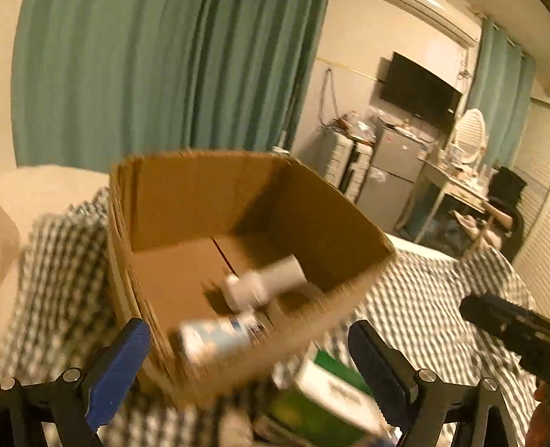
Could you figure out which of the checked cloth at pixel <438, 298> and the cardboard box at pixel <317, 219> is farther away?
Between the cardboard box at pixel <317, 219> and the checked cloth at pixel <438, 298>, the one that lies farther from the camera is the checked cloth.
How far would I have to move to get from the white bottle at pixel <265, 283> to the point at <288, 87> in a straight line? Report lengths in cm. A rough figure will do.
distance from the white bottle at pixel <265, 283> to the point at <288, 87> is roughly 189cm
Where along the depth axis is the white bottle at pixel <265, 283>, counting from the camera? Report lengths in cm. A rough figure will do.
From where the picture was taken, the white bottle at pixel <265, 283> is about 31cm away.
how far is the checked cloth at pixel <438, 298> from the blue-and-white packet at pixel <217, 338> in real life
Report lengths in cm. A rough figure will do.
A string stretched from the blue-and-white packet at pixel <217, 338> to the checked cloth at pixel <438, 298> would measure 45cm.
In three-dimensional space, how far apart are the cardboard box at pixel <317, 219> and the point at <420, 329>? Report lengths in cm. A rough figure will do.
The 3D distance between the cardboard box at pixel <317, 219> and the point at <420, 329> comes to 26cm.
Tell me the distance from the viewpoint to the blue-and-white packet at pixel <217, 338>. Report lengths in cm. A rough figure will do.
The blue-and-white packet at pixel <217, 338> lies at roughly 26cm from the camera.
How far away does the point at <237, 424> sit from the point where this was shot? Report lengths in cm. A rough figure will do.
The camera is separated from the point at <237, 424> by 18cm.
